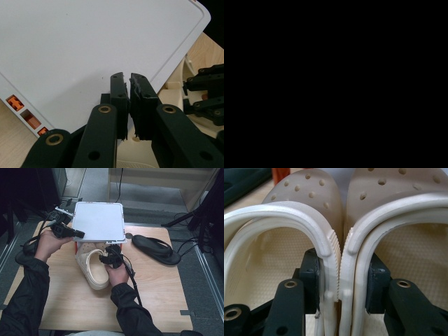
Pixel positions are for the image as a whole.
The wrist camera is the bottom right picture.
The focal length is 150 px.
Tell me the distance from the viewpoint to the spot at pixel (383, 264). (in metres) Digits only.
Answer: 0.080
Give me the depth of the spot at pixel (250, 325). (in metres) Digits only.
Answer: 0.056
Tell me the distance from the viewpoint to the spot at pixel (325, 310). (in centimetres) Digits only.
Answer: 8.8
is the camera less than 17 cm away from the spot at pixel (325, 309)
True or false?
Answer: True
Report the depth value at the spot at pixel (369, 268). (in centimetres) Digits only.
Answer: 8.0
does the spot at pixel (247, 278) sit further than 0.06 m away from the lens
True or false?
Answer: True
